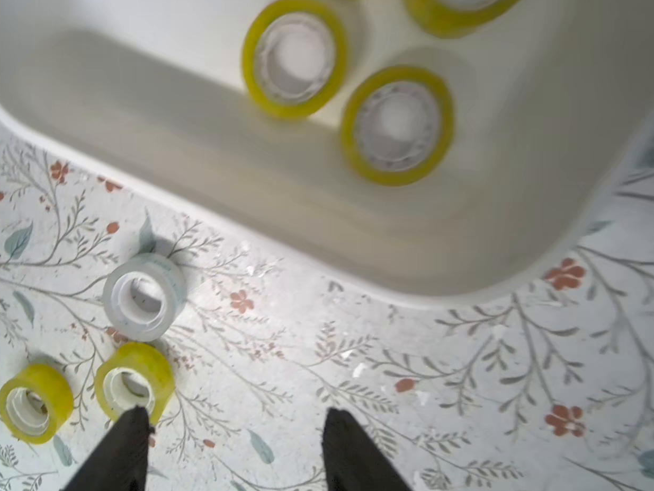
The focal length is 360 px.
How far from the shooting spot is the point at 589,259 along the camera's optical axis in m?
0.207

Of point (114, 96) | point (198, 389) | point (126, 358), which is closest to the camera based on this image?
point (114, 96)

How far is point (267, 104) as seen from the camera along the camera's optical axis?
0.163m

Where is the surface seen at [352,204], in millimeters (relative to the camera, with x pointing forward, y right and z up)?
(193, 11, 20)

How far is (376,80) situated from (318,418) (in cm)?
18.1

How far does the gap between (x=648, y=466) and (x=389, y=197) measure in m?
0.187

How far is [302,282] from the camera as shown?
0.208 meters

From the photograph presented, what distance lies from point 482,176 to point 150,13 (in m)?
0.184

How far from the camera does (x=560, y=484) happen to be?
0.786 ft

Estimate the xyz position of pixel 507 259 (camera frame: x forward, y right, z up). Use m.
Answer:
(0.146, 0.061, -0.004)

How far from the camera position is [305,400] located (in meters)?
0.227

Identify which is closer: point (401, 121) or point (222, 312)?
point (401, 121)

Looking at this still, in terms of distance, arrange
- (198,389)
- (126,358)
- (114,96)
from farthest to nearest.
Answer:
(198,389)
(126,358)
(114,96)

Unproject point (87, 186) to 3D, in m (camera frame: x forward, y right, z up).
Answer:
(0.189, -0.146, 0.034)

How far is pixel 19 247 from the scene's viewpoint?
0.647 feet

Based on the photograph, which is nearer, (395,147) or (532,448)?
(395,147)

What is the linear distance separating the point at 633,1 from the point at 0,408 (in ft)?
1.242

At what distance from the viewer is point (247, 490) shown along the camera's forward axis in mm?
244

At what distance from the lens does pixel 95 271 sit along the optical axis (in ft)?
0.666

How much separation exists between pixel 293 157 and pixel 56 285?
17.6cm

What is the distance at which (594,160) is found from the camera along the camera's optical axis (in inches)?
5.23

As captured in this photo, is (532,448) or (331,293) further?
(532,448)

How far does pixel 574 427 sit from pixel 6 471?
1.279 ft
